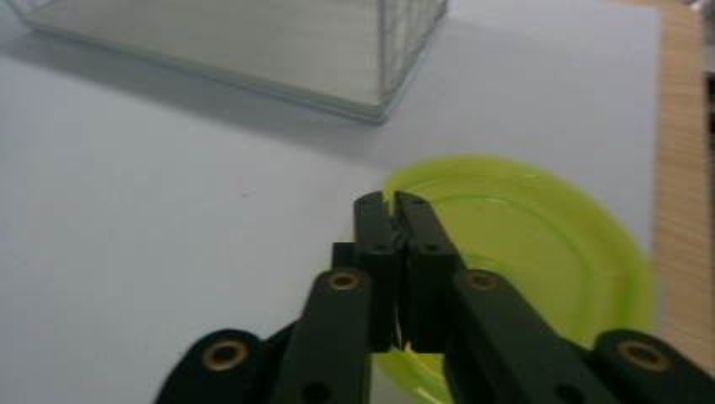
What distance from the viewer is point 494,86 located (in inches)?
11.01

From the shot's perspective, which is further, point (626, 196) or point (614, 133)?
point (614, 133)

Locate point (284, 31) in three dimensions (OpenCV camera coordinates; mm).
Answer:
(-63, -149, 318)

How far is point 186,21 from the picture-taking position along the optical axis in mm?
338

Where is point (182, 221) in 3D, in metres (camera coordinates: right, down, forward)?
(-0.109, 0.012, 0.228)

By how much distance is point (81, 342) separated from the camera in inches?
7.52

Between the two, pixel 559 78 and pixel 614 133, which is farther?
pixel 559 78

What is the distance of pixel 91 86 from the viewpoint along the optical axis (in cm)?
31.5

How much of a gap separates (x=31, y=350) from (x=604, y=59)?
0.428 m

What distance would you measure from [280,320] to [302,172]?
98 mm

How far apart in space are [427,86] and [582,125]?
0.369 feet

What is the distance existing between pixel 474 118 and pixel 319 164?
116 mm

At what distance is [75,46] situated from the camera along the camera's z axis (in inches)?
13.84

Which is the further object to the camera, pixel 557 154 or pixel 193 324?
pixel 557 154

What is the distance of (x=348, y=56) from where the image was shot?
29.0cm

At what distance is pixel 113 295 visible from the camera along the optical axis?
20.4 centimetres

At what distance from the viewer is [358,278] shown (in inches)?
2.79

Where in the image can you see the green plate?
(538, 253)
